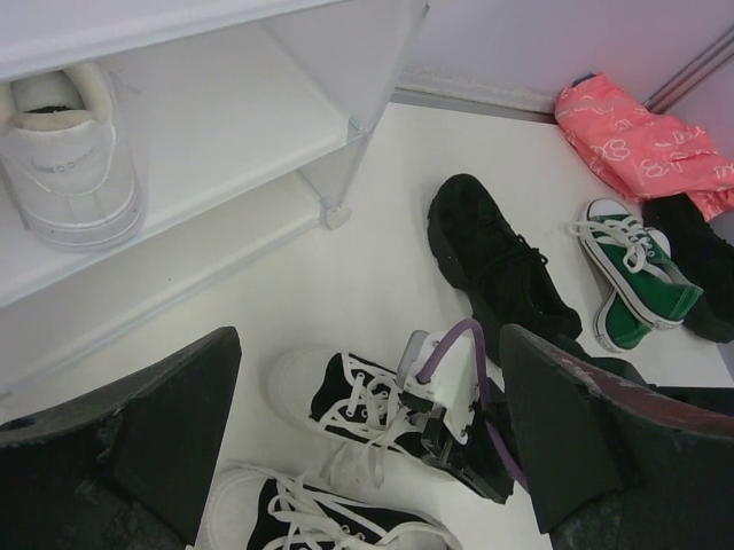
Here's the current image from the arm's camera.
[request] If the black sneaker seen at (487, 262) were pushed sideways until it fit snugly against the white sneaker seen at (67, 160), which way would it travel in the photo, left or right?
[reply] Left
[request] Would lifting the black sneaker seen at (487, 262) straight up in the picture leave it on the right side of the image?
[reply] Yes
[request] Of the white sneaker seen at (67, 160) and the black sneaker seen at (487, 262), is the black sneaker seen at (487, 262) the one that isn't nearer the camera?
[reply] Yes
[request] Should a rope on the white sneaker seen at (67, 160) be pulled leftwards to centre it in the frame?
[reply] No
